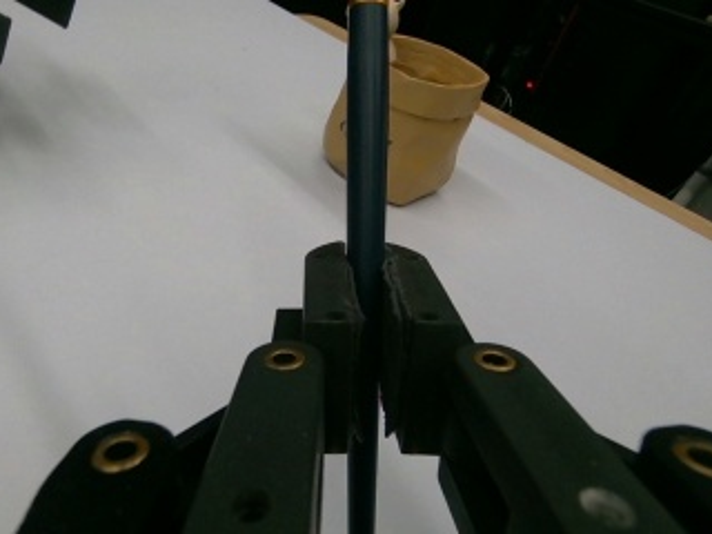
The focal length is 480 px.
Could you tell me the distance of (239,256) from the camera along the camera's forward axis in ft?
0.75

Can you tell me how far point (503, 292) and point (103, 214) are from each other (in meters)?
0.21

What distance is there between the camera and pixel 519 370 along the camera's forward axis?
0.223 feet

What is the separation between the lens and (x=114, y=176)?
25.2 cm

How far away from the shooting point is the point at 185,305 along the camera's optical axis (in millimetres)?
197

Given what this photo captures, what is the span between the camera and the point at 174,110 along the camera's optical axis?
0.33 meters

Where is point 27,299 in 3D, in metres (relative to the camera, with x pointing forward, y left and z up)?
(0.179, 0.130, -0.013)

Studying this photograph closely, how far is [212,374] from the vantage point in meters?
0.18

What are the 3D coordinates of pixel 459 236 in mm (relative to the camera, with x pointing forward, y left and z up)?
(288, -60, 18)

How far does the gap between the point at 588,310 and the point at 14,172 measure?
31.0 centimetres

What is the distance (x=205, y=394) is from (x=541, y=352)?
0.503ft

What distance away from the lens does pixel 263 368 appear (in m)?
0.07

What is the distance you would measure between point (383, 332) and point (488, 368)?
0.03 metres

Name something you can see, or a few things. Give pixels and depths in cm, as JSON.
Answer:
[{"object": "pencil", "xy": [366, 145], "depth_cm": 9.0}]

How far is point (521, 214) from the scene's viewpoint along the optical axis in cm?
32.6

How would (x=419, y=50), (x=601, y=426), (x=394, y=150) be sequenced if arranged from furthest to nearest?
(x=419, y=50) → (x=394, y=150) → (x=601, y=426)

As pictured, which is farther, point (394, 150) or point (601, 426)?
point (394, 150)

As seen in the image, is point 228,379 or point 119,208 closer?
point 228,379
